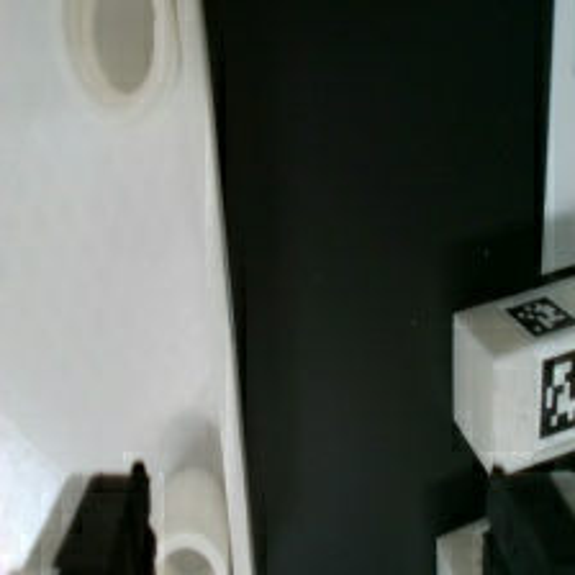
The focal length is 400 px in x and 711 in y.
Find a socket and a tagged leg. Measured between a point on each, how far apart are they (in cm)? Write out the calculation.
Socket: at (121, 47), depth ≈ 13.9 cm
Tagged leg: at (514, 360), depth ≈ 15.4 cm
Offset across the image ≈ 15.5 cm
Depth offset = 15.4 − 13.9 = 1.5 cm
Distance = √(offset across the image² + depth offset²) = √(15.5² + 1.5²) = 15.6 cm
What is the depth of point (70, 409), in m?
0.16
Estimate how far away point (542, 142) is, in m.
0.17
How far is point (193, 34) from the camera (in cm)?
14.2
